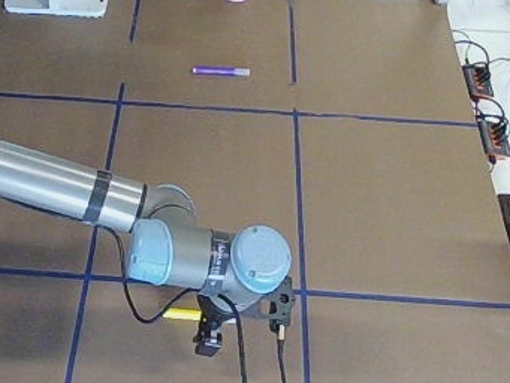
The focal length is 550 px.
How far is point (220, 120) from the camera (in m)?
1.224
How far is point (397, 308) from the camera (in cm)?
98.9
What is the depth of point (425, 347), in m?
0.950
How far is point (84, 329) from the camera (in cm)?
96.8
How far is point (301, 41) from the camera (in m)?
1.365
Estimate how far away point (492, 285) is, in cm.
101.2
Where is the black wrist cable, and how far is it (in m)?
(127, 302), 1.000 m
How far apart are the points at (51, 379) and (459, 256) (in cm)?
77.2
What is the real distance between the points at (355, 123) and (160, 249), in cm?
70.8
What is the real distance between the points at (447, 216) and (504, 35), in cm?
69.2
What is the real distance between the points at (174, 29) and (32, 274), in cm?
68.2
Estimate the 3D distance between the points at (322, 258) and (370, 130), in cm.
32.7
